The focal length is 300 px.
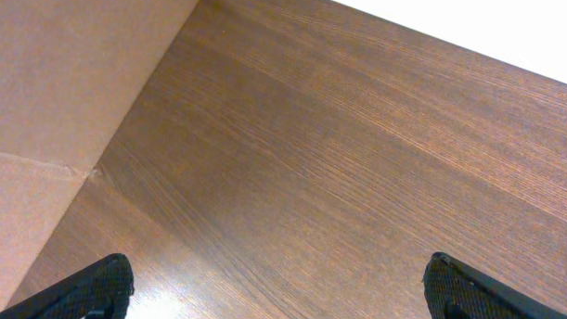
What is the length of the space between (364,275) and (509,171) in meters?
0.212

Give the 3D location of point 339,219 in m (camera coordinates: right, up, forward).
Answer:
(0.072, -0.077, 0.389)

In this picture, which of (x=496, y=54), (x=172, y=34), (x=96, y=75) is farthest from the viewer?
(x=172, y=34)

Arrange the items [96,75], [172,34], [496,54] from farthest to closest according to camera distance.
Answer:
[172,34], [96,75], [496,54]

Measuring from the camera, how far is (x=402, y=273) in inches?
14.06

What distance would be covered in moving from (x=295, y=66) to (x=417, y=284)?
0.334 metres

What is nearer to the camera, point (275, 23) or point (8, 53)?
point (8, 53)

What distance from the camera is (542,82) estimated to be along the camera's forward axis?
14.29 inches

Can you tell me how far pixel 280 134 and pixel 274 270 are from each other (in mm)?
186

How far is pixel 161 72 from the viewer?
0.515 m

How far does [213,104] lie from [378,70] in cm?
25.1

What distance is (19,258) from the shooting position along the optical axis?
479mm

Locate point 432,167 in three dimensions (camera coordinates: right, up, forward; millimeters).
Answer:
(186, -10, 374)

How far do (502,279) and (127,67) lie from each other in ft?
1.918

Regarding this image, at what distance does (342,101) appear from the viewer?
422 mm

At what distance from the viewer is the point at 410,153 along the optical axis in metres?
0.385

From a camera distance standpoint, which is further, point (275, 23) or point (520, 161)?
point (275, 23)

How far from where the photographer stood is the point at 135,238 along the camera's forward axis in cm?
46.0

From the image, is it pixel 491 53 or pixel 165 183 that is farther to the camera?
pixel 165 183

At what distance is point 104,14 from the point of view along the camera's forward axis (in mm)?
411

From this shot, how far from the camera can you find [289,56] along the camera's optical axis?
0.460 metres

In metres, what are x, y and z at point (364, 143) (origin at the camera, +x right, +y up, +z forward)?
(0.107, 0.021, 0.402)

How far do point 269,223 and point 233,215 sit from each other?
55mm
